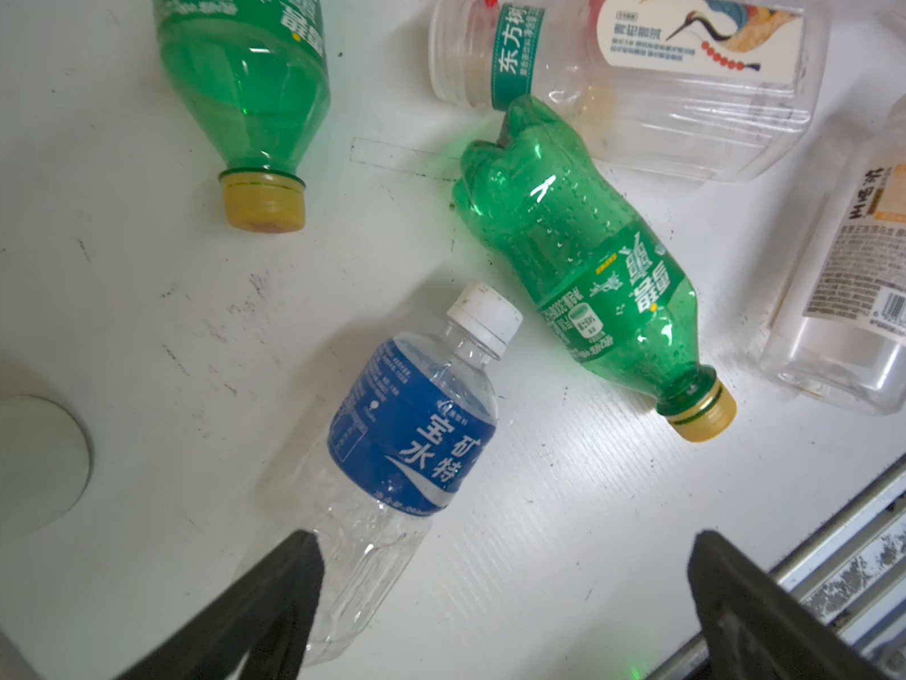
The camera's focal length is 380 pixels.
Query: After mirroring the image horizontally, which of the two has the smaller x coordinate, the white cap at (484, 313) or the yellow cap at (265, 199)?
A: the yellow cap
B: the white cap
Result: B
Query: In a sideways sweep starting at the far left edge of the camera view, does the gripper line up with the green yellow-capped plastic bottle at (242, 50) before or after its current spot?
A: after
B: before
Result: B
Query: To put the yellow cap at (265, 199) on the opposite side of the white cap at (484, 313) in the camera's view, should it be moved right or left?
A: right
B: left
Result: A
